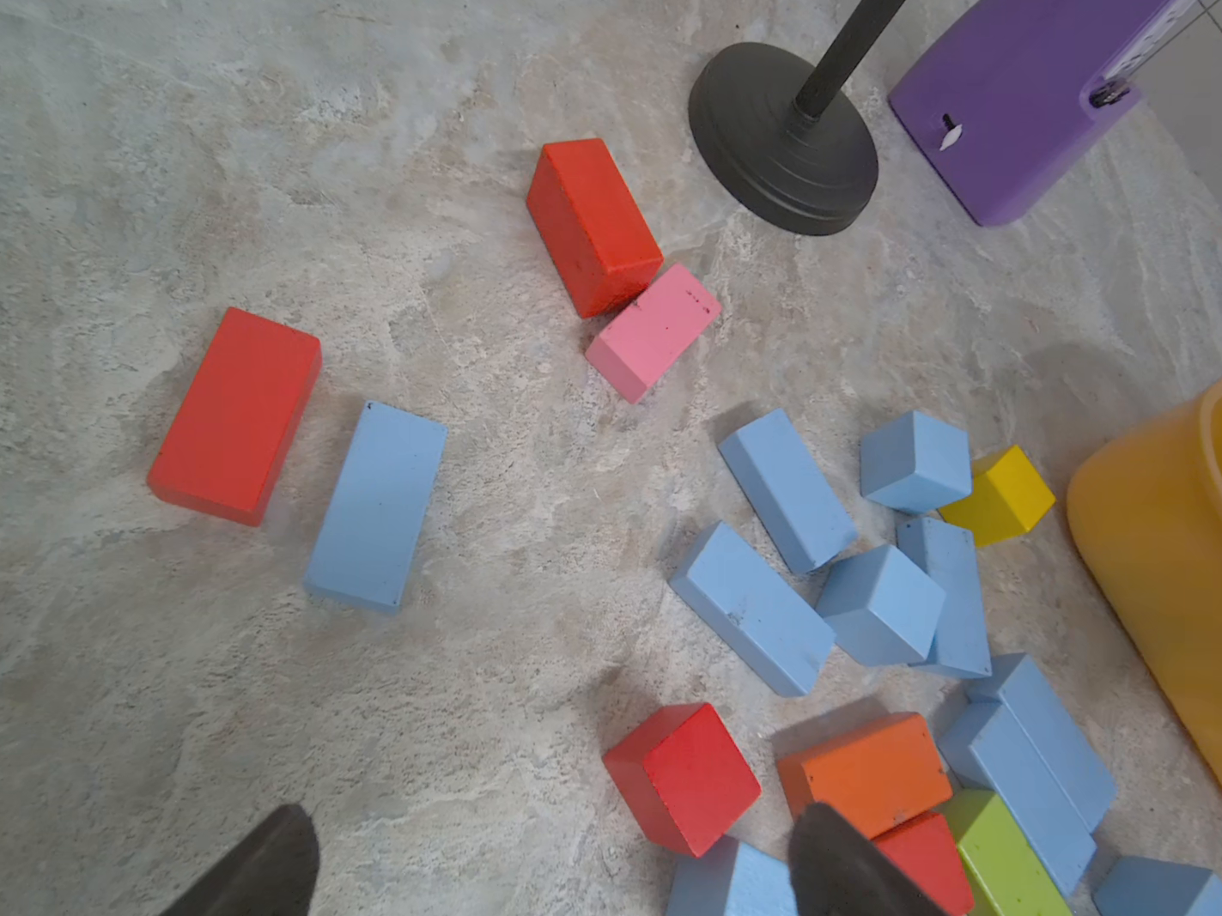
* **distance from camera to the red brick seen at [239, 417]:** 171 mm
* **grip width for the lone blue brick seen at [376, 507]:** 28 mm
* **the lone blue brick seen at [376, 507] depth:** 175 mm
